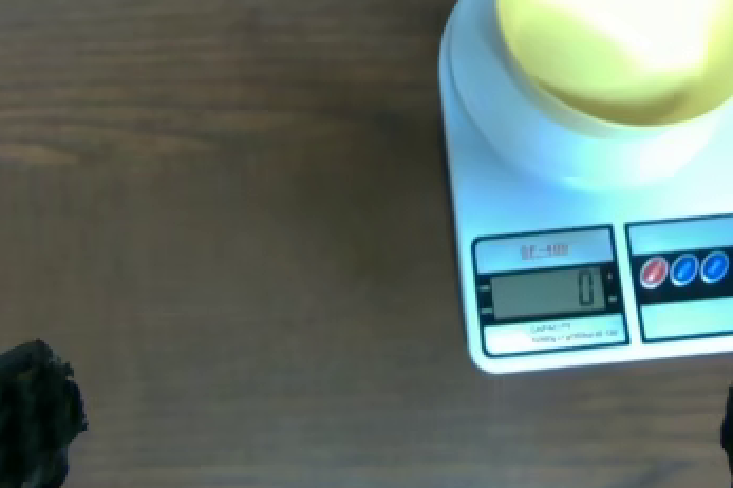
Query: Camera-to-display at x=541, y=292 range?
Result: about 32.0 cm
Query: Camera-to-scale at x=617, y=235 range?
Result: about 32.5 cm
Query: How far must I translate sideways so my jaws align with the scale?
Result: right 9.9 cm
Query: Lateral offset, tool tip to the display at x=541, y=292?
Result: right 6.2 cm
